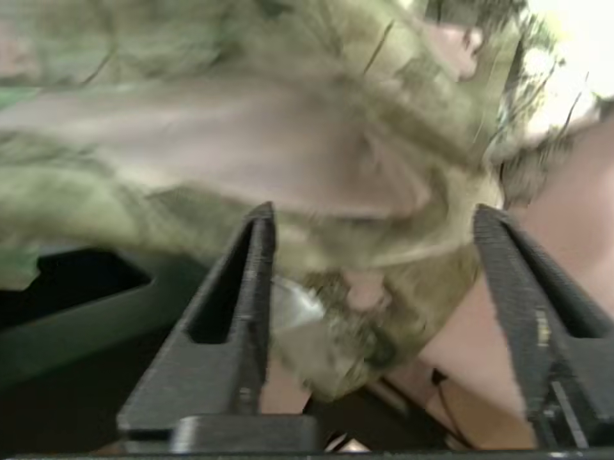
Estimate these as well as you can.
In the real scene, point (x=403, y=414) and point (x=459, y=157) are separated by 22.7 centimetres, point to point.
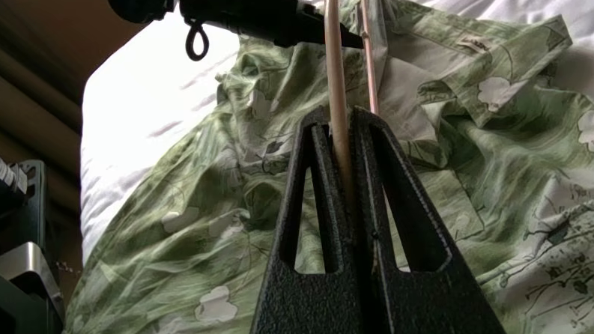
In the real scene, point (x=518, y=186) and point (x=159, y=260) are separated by 35.9 centimetres, point to point.
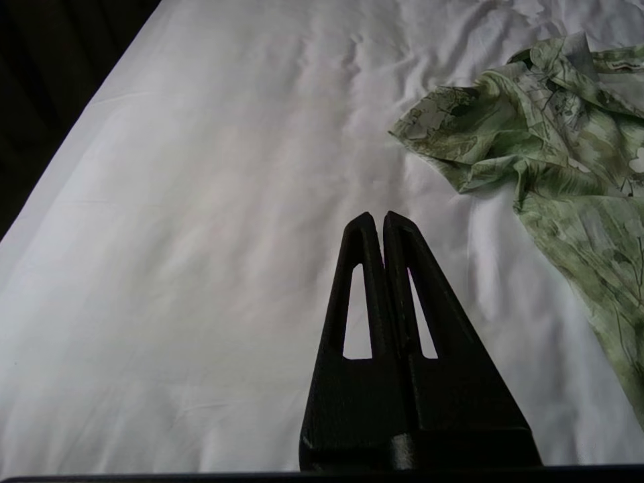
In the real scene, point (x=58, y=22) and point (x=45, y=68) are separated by 15.0 centimetres, point to point.
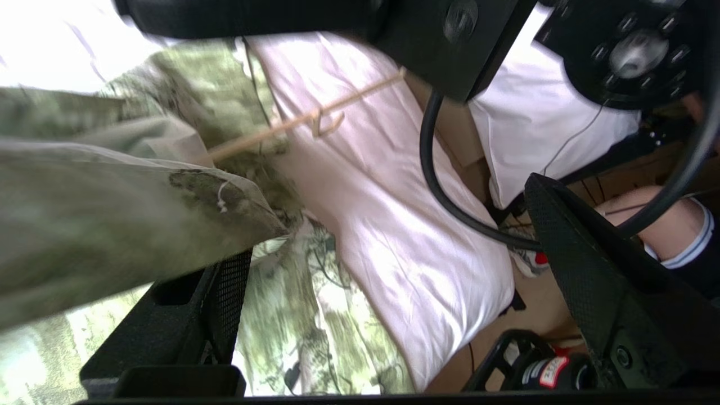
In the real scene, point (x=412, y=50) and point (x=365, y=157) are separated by 32.5 centimetres, point to point.
